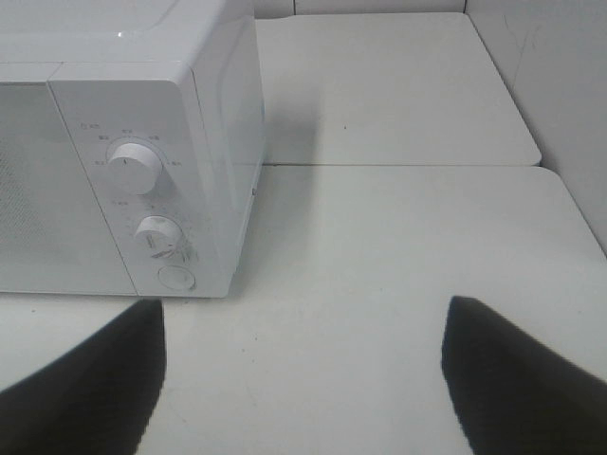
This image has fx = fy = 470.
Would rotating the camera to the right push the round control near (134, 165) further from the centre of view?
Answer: yes
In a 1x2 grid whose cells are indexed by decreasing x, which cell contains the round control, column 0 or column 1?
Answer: column 1
